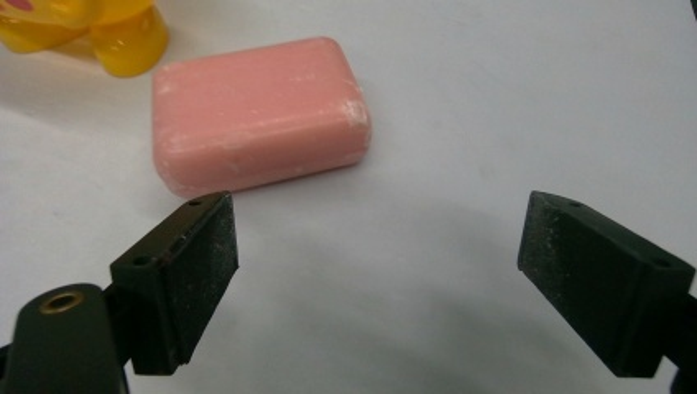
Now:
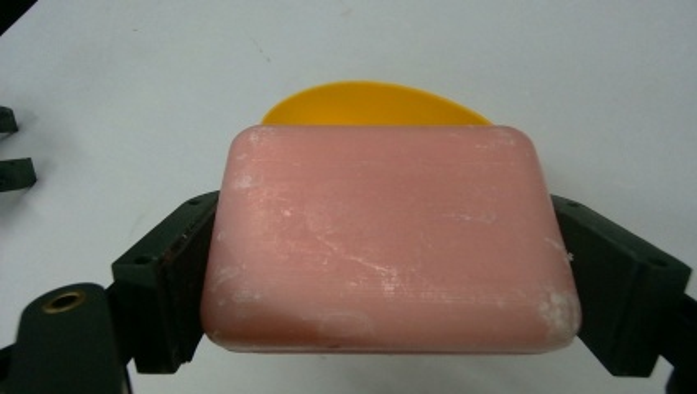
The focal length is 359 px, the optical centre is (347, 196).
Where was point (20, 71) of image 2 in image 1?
out of view
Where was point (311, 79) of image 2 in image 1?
out of view
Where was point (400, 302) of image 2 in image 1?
moved
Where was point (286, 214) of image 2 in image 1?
moved
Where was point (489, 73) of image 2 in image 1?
out of view
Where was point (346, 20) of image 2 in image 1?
out of view
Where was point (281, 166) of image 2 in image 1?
moved
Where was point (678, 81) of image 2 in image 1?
out of view
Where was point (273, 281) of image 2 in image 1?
moved
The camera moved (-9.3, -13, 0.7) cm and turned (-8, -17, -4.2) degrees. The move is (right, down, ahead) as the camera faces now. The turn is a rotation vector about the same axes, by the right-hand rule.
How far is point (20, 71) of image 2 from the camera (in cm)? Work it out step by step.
In image 1: out of view, so can't triangulate
Depth ~ 35.4 cm
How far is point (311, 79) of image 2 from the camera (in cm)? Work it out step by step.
In image 1: out of view, so can't triangulate
Depth ~ 25.7 cm
